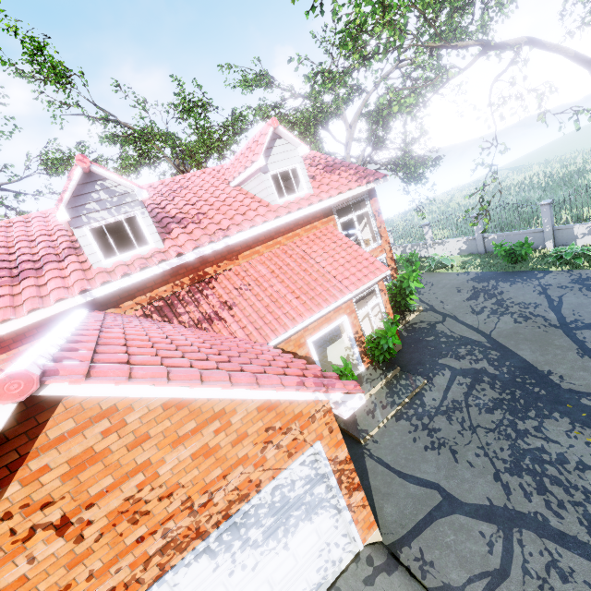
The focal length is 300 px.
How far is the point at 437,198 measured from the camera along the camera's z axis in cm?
4447

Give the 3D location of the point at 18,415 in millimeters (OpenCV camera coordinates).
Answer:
(-2711, 1168, 2887)

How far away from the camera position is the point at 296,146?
11.1 meters

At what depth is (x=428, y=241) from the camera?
20.5m

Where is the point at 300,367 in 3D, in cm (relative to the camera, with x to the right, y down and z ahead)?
(10, 140, 569)

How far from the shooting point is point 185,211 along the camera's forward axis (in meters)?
10.8

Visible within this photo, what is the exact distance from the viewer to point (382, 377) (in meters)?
9.92

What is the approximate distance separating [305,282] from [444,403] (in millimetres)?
5508

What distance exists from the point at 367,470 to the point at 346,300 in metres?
5.02

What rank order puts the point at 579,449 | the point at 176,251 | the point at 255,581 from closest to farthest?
1. the point at 255,581
2. the point at 579,449
3. the point at 176,251

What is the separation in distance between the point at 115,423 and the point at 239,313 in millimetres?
5611

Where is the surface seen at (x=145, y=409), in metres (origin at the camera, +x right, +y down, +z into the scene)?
(-1.76, 1.34, 3.47)

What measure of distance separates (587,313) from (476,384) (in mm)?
4955

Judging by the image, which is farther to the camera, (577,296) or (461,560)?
(577,296)

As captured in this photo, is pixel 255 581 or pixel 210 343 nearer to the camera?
pixel 255 581

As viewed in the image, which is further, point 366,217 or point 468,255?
point 468,255

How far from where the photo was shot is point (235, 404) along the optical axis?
406 cm

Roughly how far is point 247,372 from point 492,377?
800 centimetres

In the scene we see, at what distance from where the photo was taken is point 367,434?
816cm

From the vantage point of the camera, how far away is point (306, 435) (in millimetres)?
4703

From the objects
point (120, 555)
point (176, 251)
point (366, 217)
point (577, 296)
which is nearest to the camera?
point (120, 555)

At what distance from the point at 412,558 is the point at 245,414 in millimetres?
4370

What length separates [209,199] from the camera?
1140 cm
